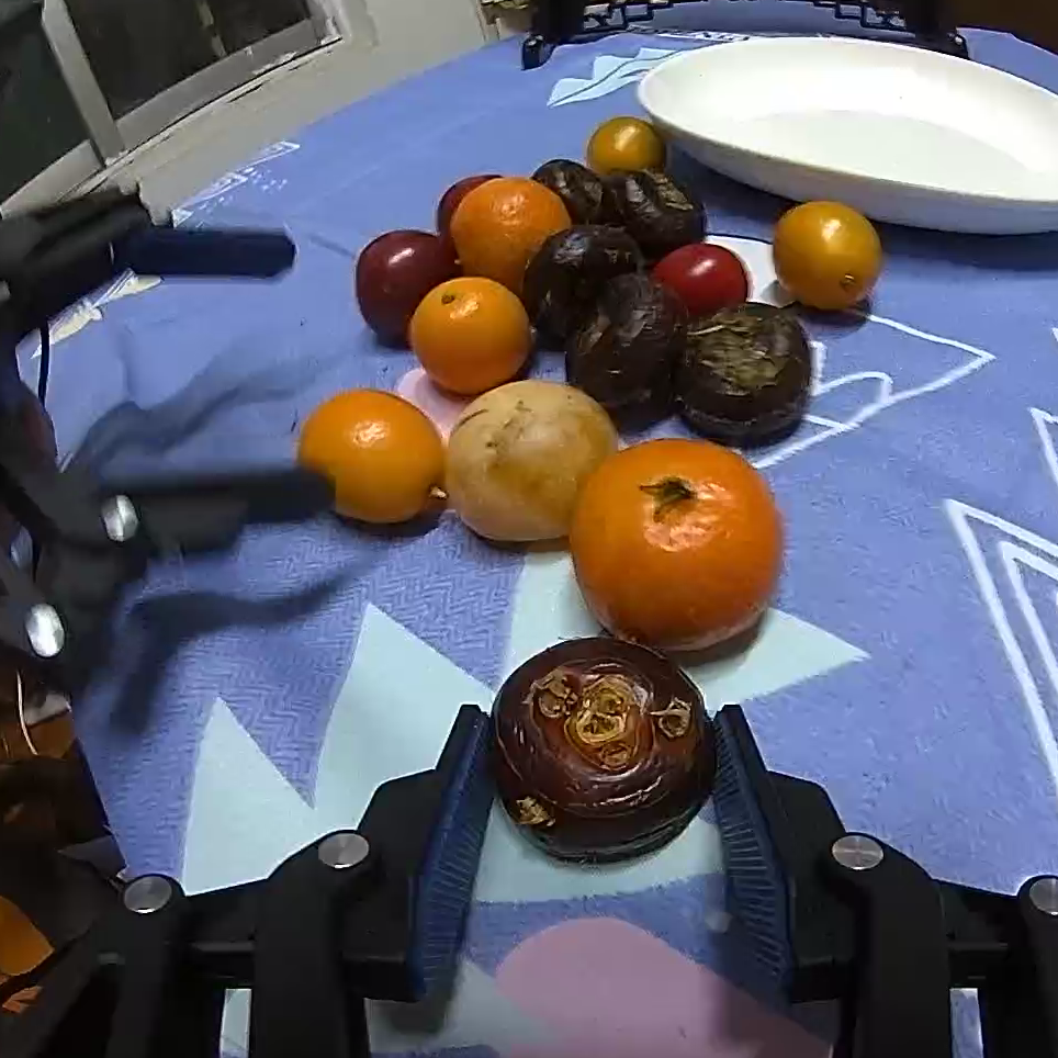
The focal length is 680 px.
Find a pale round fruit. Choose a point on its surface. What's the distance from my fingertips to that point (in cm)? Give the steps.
Where the fingertips would meet: at (609, 739), depth ≈ 12.9 cm
Pale round fruit: at (522, 452), depth ≈ 14.8 cm
Forward = object depth - fingertip depth = 14.8 - 12.9 = 1.9 cm
Right of the fingertips ≈ -1.9 cm
Down from the fingertips ≈ -5.9 cm
Distance = √(forward² + right² + down²) = √(1.9² + (-1.9)² + (-5.9)²) = 6.5 cm
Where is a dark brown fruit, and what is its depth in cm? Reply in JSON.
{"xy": [601, 754], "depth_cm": 10.7}
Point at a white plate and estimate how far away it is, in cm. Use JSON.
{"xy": [888, 130], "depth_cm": 28.9}
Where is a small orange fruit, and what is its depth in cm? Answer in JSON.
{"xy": [376, 447], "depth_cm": 15.8}
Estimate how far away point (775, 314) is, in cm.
17.2
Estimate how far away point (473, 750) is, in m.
0.105
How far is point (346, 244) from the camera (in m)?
0.295
